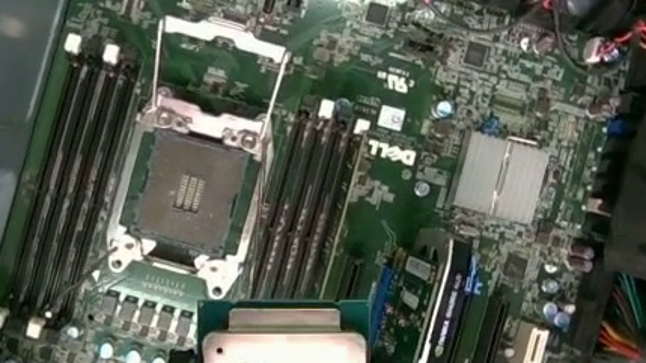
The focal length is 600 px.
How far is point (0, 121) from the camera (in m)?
0.282
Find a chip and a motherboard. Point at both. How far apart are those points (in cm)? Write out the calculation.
Chip: at (378, 11), depth ≈ 32.4 cm
Motherboard: at (261, 130), depth ≈ 31.0 cm
Gap across the image ≈ 9.2 cm
Depth gap = 32.4 - 31.0 = 1.4 cm
Distance = √(gap across the image² + depth gap²) = √(9.2² + 1.4²) = 9.3 cm
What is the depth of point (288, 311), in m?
0.155
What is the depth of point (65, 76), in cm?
31.7
